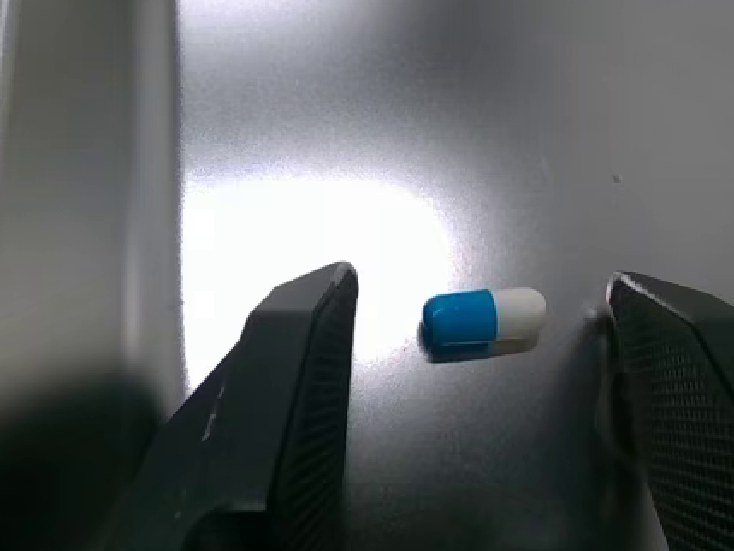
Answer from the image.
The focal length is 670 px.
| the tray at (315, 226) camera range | 10.5 cm |
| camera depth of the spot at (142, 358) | 9.2 cm |
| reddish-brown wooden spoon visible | nope |
